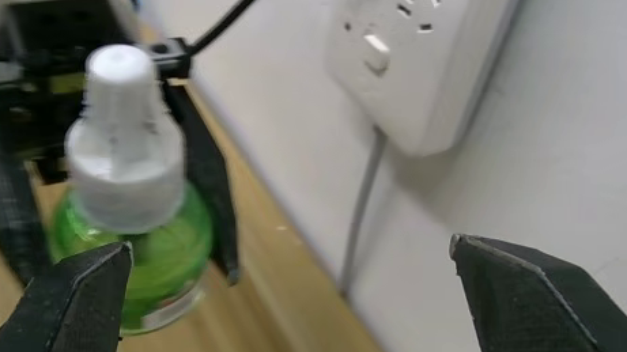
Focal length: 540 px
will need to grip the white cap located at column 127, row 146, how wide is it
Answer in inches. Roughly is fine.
1 inch
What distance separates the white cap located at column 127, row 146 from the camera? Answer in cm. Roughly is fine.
12 centimeters
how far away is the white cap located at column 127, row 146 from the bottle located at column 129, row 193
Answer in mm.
12 millimeters
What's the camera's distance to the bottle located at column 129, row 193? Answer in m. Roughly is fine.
0.13 meters
